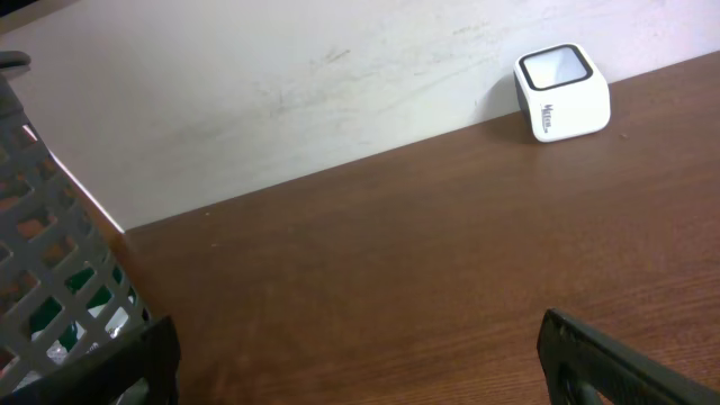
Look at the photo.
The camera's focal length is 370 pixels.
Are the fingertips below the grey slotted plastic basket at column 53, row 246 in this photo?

yes

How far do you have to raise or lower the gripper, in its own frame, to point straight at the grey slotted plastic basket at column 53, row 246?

down by 55 mm

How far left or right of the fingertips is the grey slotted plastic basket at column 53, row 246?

left by 197 mm

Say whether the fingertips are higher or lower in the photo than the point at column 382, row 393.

higher

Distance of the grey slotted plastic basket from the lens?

232 mm

